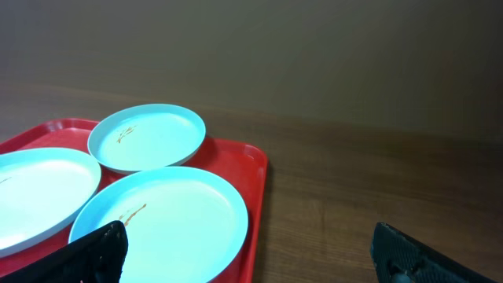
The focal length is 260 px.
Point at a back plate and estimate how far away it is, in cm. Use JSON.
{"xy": [147, 135], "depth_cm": 44.8}
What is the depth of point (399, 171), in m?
0.443
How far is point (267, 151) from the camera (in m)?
0.466
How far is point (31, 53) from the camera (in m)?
0.633
